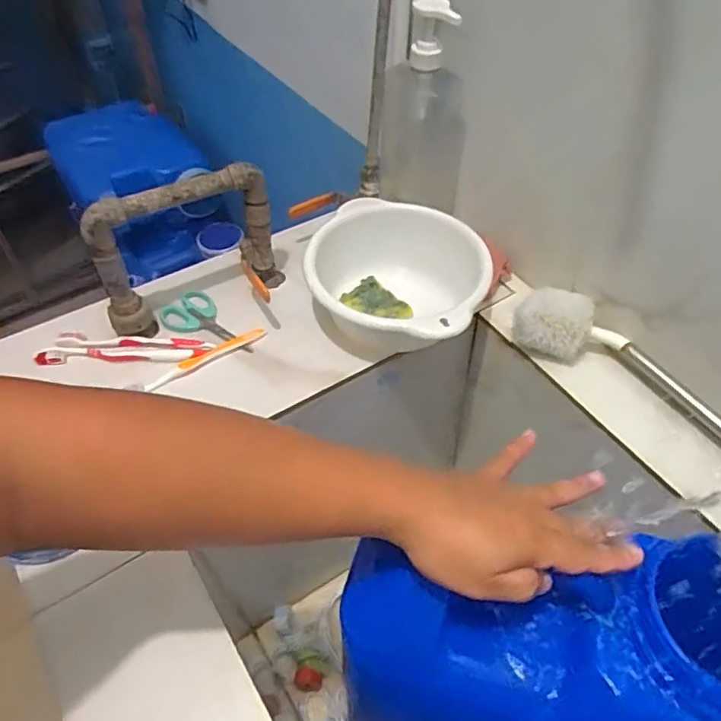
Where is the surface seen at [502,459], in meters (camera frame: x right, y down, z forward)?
(0.110, 0.077, 0.456)

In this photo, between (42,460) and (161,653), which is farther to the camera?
(161,653)

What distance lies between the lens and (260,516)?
33.2cm

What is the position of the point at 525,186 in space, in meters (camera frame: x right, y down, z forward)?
(0.196, -0.207, 0.702)

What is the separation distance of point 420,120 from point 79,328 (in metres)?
0.47

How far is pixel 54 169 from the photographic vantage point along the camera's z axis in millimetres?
1611

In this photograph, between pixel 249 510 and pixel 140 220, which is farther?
pixel 140 220

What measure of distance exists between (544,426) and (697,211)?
0.880 ft

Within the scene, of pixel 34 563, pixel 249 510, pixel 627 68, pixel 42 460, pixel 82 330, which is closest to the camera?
pixel 42 460

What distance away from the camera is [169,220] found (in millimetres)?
1486

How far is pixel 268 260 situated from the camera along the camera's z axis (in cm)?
71.1

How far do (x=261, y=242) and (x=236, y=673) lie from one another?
447 millimetres

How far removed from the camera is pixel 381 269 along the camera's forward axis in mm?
723

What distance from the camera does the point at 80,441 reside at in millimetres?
290

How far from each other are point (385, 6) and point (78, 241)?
5.052ft

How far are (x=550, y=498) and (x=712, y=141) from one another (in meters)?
0.32

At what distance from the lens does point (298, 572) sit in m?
0.91

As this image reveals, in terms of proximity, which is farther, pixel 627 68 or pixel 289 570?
pixel 289 570

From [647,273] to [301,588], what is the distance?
0.66 meters

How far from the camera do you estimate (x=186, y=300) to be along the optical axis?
2.343 ft

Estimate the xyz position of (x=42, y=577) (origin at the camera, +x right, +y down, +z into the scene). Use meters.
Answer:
(-0.275, 0.188, 0.509)

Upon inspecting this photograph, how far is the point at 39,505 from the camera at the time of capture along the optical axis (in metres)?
0.28

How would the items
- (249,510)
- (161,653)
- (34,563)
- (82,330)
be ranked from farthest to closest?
(82,330)
(34,563)
(161,653)
(249,510)
